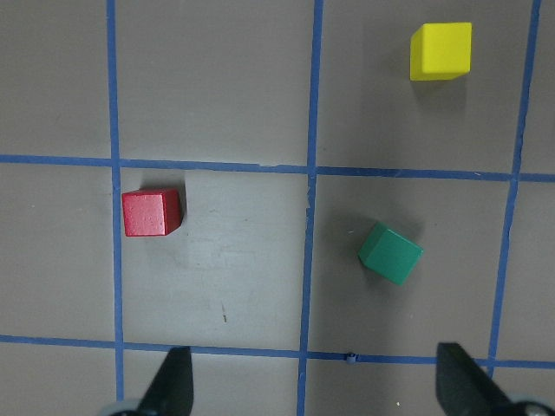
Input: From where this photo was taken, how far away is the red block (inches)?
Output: around 17.4 inches
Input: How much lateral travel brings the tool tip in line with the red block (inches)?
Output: left: 6.1 inches
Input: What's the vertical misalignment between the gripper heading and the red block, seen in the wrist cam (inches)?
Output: up: 1.0 inches
